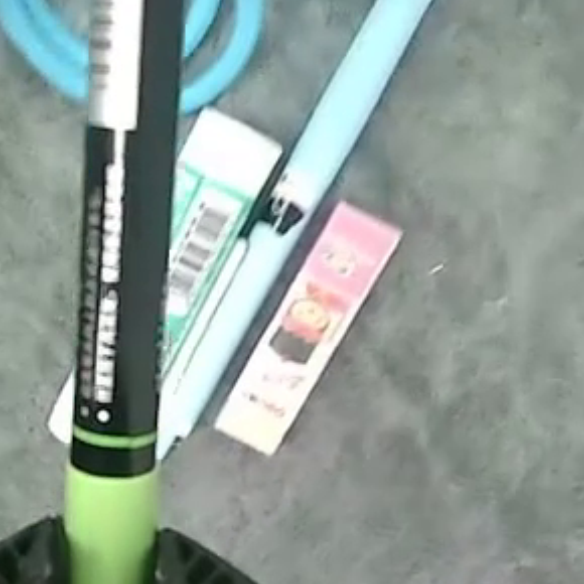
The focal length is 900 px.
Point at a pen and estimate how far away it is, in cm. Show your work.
Location: (123, 230)
Opposite edges: (76, 331), (161, 336)
Size in the image = √((161 − 76)² + (336 − 331)²) = 85 px
Real size ≈ 1.1 cm
Depth = focal length × real size / size in the image = 900 × 1.1 / 85 = 11.6 cm
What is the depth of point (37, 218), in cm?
21.1
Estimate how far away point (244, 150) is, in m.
0.195
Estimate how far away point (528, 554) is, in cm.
24.1
